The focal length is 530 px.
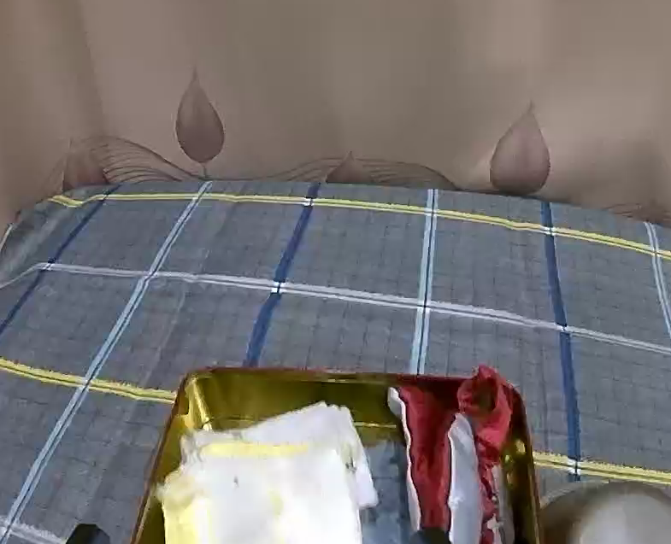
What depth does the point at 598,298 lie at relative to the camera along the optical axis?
0.378 metres

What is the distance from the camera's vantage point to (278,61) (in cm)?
41.3

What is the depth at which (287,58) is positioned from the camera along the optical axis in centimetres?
41.0

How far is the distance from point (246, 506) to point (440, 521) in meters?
0.071

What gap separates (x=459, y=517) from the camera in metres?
0.172

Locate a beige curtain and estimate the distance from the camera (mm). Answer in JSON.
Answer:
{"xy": [353, 56], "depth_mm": 402}

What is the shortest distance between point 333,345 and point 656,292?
0.284 meters

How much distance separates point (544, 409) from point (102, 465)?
0.271 meters

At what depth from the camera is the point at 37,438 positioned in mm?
277

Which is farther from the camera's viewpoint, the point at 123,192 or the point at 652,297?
the point at 123,192

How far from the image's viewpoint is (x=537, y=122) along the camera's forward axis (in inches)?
16.35

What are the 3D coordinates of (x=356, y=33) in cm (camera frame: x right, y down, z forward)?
(2.2, -19.0, 38.5)

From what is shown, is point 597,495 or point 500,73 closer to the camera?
point 597,495

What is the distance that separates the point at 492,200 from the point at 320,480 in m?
0.351

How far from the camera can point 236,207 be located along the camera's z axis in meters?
0.461

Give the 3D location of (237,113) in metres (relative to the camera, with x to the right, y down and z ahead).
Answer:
(-0.083, -0.146, 0.454)

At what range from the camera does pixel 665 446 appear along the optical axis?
0.920ft

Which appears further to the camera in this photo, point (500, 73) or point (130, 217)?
point (130, 217)
